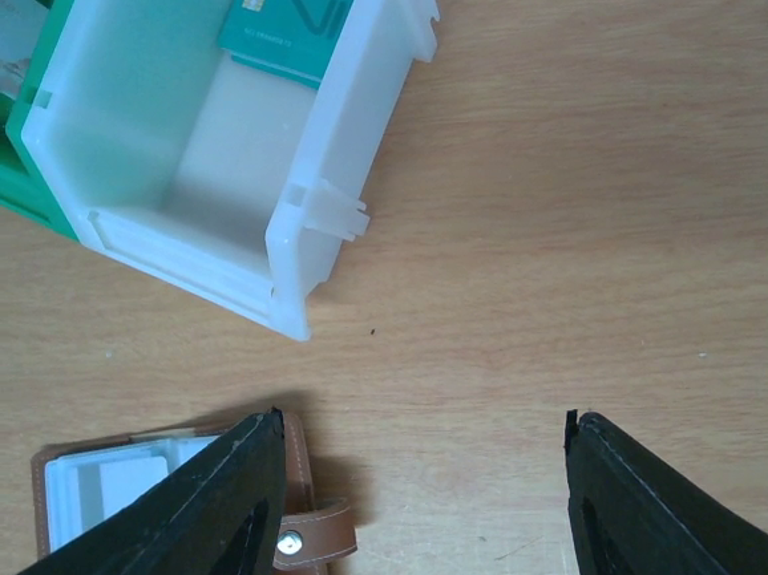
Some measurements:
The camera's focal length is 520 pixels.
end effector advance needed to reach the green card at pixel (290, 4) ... 21 cm
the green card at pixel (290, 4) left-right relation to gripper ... left
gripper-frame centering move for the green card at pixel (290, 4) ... left 7 cm, up 7 cm
